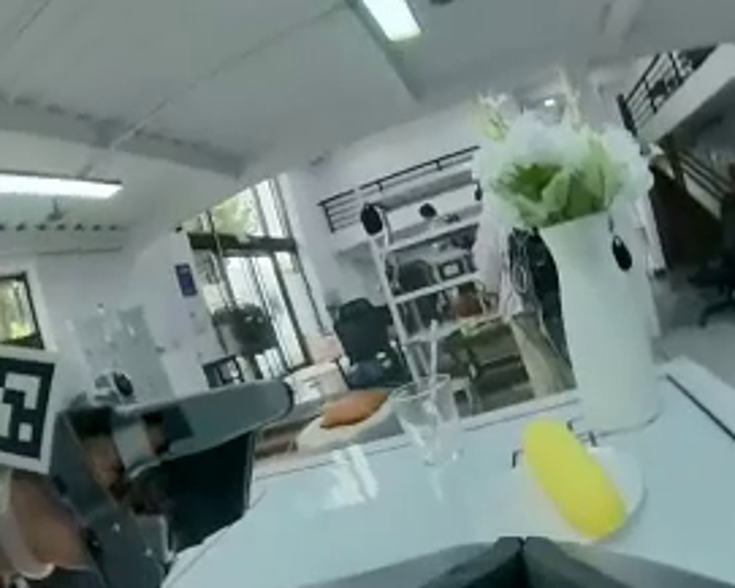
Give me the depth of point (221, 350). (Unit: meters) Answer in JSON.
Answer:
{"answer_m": 6.34}
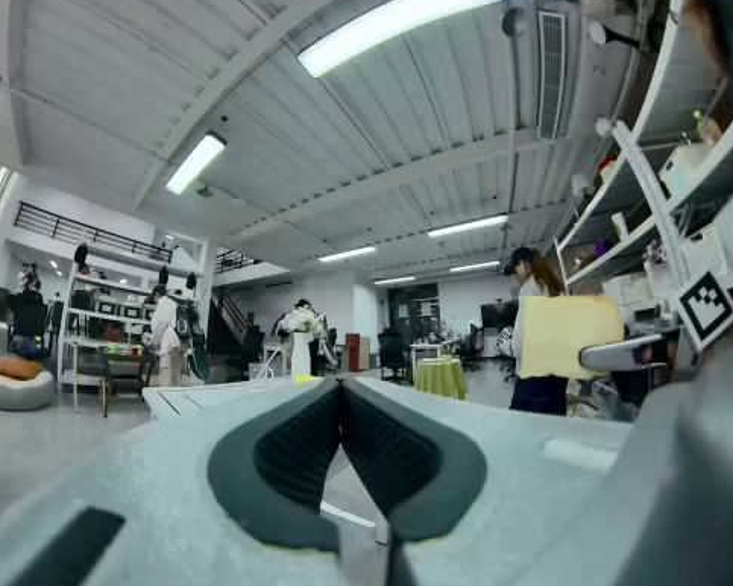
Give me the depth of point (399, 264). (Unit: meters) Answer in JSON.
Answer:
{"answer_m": 5.81}
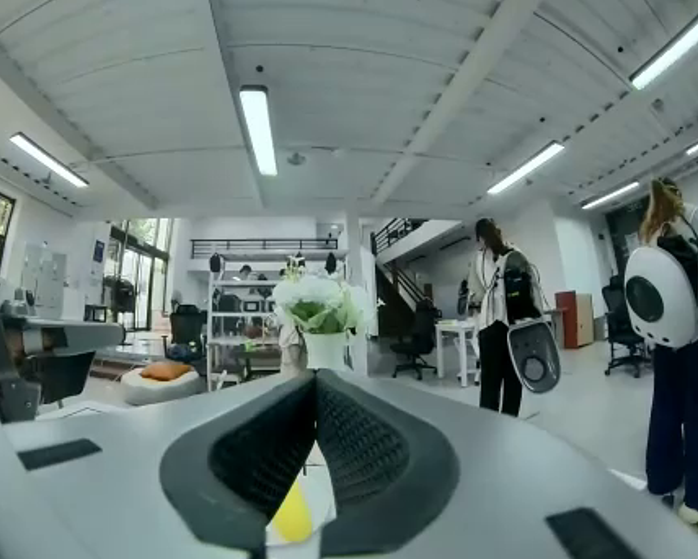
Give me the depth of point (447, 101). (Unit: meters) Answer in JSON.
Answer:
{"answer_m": 1.89}
